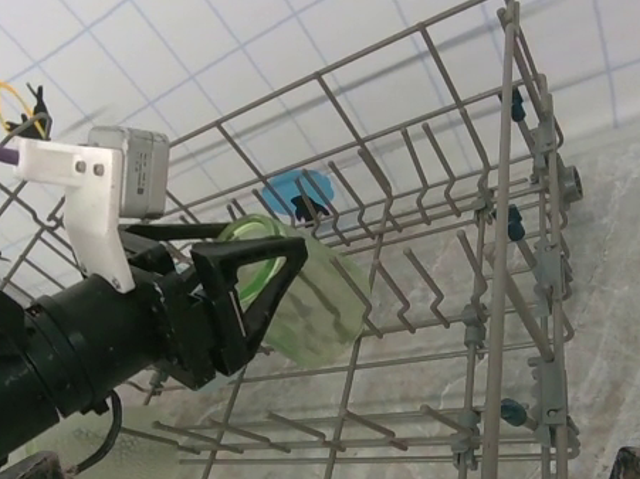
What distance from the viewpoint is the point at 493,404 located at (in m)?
0.170

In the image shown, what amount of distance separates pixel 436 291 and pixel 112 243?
260mm

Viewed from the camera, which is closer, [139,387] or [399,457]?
[399,457]

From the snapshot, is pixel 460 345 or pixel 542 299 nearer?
pixel 542 299

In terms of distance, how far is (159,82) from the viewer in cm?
55.6

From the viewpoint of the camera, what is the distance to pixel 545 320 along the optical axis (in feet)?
1.083

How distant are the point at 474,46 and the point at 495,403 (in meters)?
0.368

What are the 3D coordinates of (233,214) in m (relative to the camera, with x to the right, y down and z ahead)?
(-0.099, -0.028, 0.645)

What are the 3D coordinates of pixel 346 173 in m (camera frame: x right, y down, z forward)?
(0.028, -0.068, 0.587)

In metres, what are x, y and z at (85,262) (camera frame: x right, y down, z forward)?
(-0.116, 0.012, 0.274)

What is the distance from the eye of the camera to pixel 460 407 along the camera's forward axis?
356mm

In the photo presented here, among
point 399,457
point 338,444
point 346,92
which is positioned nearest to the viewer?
point 399,457

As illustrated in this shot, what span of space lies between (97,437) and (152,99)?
340 millimetres

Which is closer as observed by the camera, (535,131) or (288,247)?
(288,247)

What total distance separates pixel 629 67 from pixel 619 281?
196mm

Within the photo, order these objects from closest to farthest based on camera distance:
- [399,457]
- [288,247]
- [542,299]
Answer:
[542,299]
[288,247]
[399,457]

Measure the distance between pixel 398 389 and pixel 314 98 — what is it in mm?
284

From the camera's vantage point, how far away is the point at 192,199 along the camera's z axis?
0.664 m

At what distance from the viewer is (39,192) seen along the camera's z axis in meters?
0.707

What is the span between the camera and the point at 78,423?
0.373m

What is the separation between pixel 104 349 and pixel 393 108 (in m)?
0.361

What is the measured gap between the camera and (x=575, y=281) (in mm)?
376

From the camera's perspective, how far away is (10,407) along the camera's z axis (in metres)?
0.223
